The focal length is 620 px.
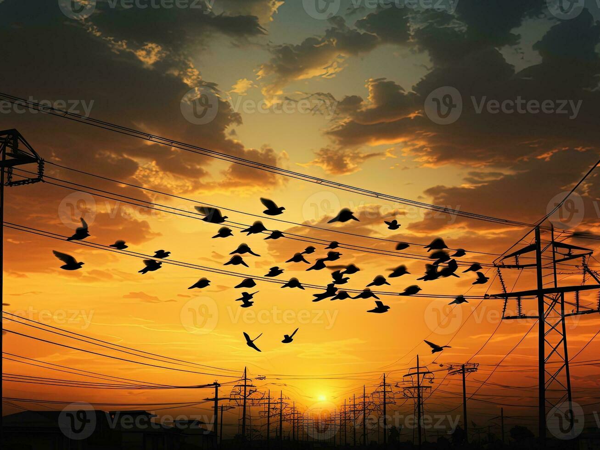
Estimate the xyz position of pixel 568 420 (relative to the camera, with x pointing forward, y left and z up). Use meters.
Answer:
(43.78, -18.87, -13.73)

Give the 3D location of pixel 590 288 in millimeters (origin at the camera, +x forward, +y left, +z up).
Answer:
(35477, -16512, -3597)

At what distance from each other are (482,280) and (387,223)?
7.15 m

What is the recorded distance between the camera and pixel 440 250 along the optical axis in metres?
28.9

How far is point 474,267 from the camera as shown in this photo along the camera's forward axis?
111ft

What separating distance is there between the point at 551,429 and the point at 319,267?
28.3 metres

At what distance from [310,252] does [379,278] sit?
341 centimetres

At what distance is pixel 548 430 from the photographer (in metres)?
41.6

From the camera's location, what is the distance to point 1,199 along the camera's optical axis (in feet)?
88.3

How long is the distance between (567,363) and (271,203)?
22.7 metres

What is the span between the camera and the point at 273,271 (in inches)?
1001

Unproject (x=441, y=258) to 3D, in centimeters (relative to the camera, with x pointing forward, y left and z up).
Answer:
(2835, -647, -152)

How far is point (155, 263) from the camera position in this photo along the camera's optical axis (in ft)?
83.7

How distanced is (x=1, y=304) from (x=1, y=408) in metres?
4.27

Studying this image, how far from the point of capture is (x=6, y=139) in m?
27.6

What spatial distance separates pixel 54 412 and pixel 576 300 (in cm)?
4371

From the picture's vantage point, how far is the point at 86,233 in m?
22.6

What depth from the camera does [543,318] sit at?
3470 cm
